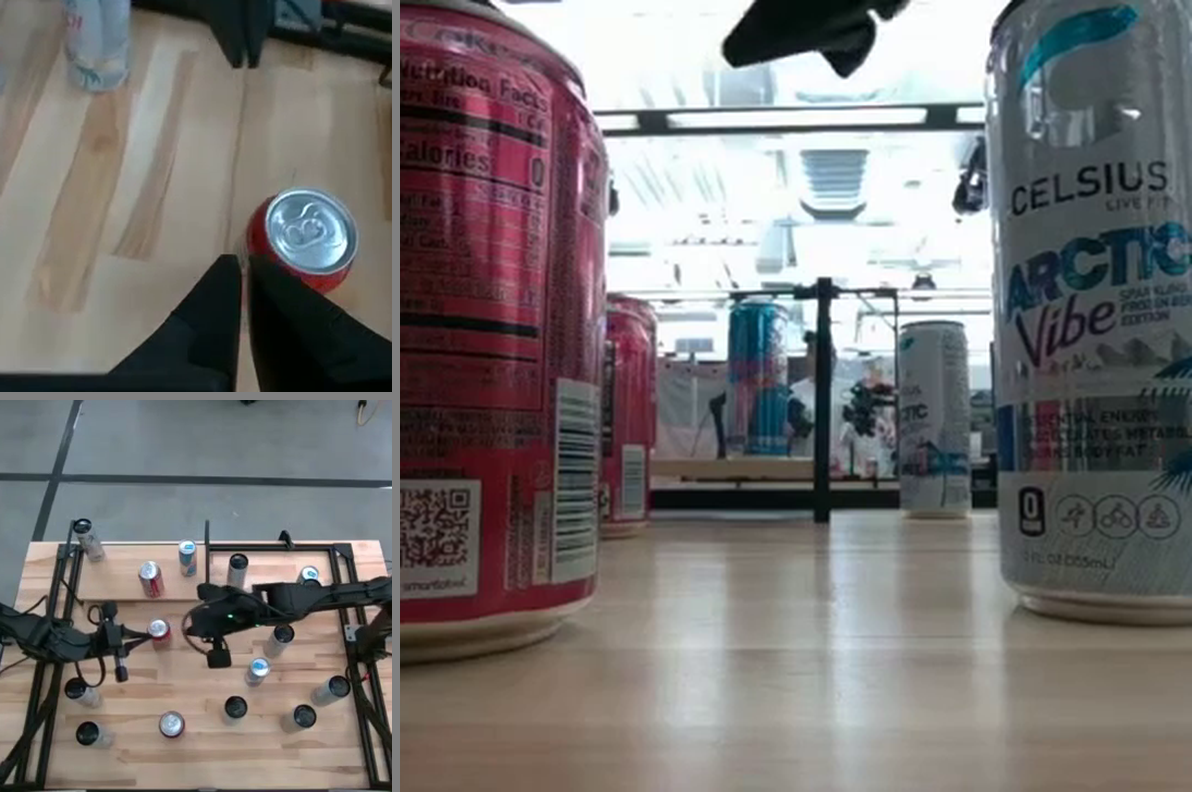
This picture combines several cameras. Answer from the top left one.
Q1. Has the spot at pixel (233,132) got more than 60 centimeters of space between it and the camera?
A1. Nope

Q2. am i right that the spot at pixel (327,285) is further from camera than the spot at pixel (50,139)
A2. Nope

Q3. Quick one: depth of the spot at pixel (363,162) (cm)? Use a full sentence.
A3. Relative to the camera, the spot at pixel (363,162) sits at a depth of 44.4 centimeters.

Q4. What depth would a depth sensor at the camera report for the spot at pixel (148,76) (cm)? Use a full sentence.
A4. The estimated depth of the spot at pixel (148,76) from the camera is 45.8 centimeters.

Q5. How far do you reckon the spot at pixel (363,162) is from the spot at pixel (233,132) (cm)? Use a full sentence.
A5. A string stretched from the spot at pixel (363,162) to the spot at pixel (233,132) would measure 12.9 centimeters.

